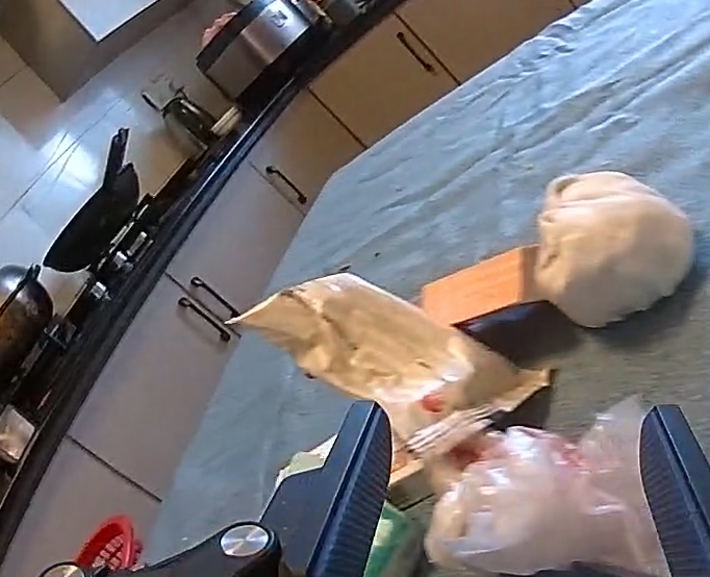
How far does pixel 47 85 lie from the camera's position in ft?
5.75

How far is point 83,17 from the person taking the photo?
1563mm

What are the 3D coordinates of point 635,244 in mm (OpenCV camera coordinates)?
(96, -15, 203)

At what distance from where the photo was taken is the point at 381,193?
559mm

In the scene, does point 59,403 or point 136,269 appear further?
point 136,269

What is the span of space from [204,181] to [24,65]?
35.73 inches

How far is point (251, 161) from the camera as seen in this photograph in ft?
4.91

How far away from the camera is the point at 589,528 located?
14.0cm

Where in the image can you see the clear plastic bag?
(546, 507)

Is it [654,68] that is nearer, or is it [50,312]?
[654,68]

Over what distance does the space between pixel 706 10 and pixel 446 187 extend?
0.22 meters

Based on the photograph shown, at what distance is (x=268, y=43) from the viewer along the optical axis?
5.463 feet

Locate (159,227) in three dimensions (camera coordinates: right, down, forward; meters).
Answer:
(-0.455, -0.132, 1.420)

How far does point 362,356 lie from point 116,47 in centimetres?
194.3

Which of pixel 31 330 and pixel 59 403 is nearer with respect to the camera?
pixel 59 403

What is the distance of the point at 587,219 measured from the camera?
0.21m

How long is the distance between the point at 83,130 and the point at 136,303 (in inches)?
36.35

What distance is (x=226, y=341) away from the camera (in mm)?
1274
